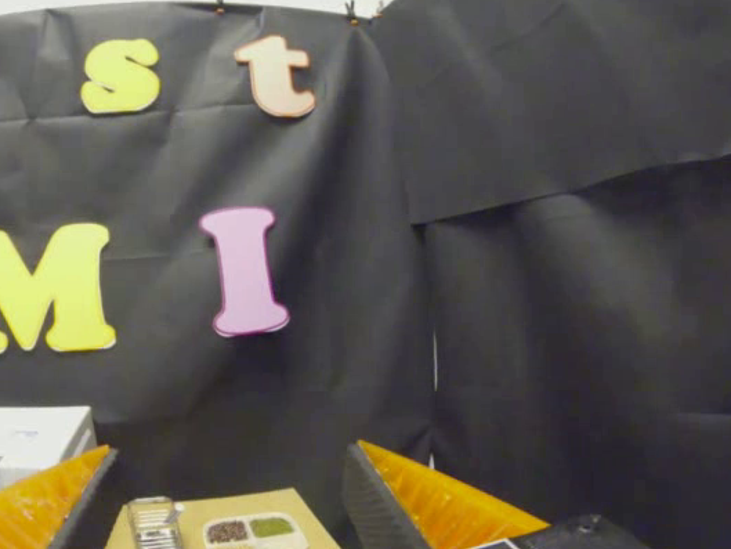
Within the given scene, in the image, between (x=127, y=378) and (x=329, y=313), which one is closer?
(x=127, y=378)

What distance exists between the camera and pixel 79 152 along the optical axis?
2.602ft

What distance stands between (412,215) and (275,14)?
2.585ft

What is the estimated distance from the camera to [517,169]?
32.99 inches

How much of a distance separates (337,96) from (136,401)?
3.249 ft

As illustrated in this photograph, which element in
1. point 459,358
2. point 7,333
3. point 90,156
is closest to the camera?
point 7,333

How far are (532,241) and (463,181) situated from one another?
0.240m

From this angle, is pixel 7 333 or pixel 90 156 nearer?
pixel 7 333

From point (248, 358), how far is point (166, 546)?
48.6 centimetres

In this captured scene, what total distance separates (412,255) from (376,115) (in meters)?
0.439

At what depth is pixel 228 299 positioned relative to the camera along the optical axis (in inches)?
35.58

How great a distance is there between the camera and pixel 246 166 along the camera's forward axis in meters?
0.984

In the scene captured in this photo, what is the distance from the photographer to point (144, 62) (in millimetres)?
894

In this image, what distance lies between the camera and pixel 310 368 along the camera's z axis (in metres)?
0.979

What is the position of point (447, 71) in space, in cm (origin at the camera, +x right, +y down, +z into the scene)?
(23.6, -54.5, 97.1)

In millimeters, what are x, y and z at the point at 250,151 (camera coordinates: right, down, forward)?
(-259, -335, 992)

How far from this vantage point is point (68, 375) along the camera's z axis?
0.726m

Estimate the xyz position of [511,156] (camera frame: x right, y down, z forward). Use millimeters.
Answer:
(315, -262, 848)

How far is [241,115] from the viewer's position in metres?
0.988

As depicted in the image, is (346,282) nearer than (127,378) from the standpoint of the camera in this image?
No

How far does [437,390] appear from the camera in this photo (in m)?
1.059

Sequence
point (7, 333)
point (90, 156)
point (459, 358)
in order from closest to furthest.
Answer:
1. point (7, 333)
2. point (90, 156)
3. point (459, 358)

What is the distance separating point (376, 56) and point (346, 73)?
144 millimetres
